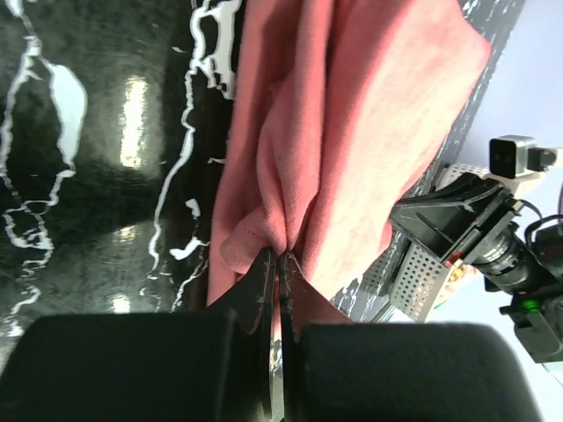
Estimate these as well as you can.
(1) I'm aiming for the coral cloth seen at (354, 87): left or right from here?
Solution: Confirmed: right.
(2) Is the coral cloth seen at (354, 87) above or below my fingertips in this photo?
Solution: In the photo, the coral cloth seen at (354, 87) is above the fingertips.
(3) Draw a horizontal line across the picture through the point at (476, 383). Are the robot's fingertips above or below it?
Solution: In the picture, the robot's fingertips are above the point at (476, 383).
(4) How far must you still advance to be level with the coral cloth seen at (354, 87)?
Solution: Roughly 2.0 in ahead of the tips.
